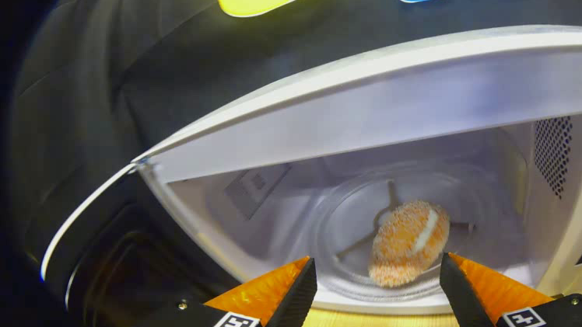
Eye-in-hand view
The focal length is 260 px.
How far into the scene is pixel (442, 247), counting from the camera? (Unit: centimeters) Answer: 18 centimeters.
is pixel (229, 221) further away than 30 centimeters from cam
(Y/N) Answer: N
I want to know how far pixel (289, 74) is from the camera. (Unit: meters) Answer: That's 0.59 meters.
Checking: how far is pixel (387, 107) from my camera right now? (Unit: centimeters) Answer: 7 centimeters.
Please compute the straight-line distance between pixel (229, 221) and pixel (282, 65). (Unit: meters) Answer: ~0.49 meters
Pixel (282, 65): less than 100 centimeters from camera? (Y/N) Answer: Y
